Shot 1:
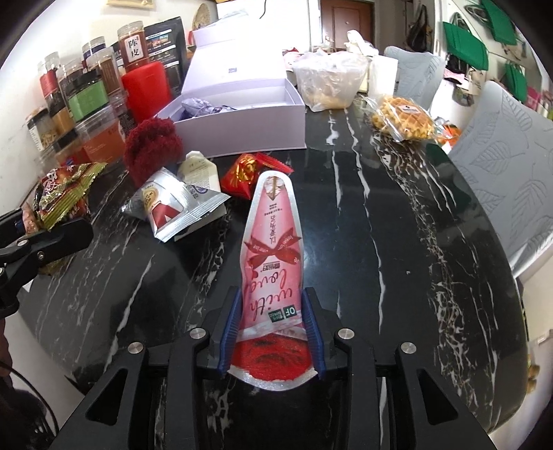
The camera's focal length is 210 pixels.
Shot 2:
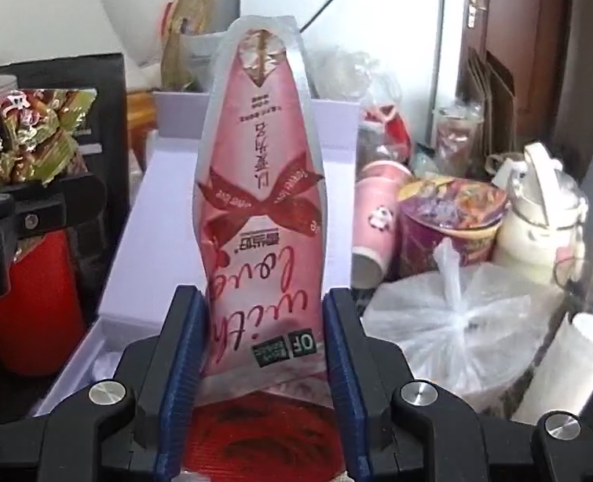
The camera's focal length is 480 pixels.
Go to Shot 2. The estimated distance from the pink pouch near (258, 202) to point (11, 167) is 0.092 m.
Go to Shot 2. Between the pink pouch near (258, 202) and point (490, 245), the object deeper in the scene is point (490, 245).
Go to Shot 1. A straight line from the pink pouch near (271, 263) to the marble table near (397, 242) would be 0.106 m long.
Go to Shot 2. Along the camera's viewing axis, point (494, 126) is 1.077 m out.
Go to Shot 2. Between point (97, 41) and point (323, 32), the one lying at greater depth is point (323, 32).
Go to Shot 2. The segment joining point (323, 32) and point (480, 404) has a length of 0.865 m.
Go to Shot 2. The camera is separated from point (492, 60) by 1.507 m.
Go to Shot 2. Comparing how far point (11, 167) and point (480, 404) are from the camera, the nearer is point (11, 167).
